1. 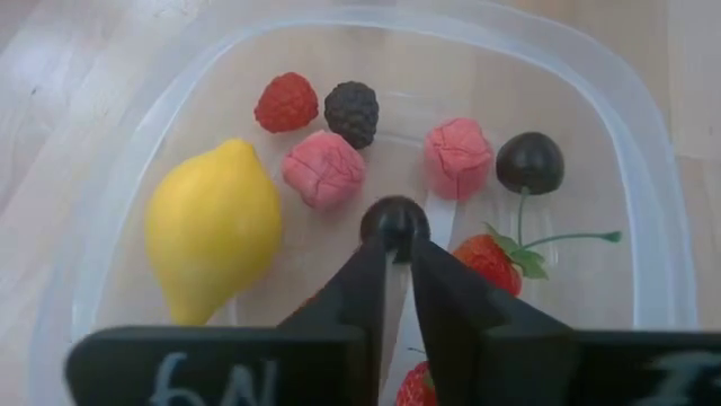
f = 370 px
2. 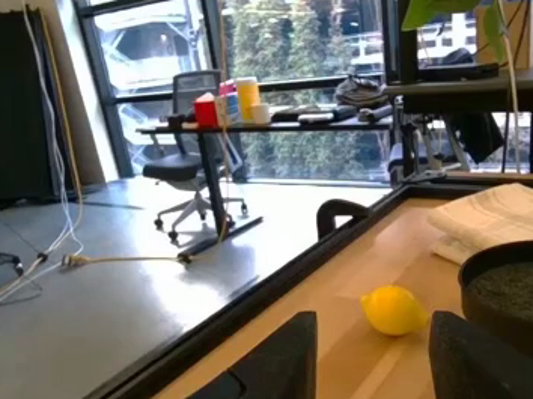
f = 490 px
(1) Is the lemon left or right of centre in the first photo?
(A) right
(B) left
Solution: (B) left
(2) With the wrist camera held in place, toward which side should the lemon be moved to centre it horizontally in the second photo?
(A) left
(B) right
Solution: (A) left
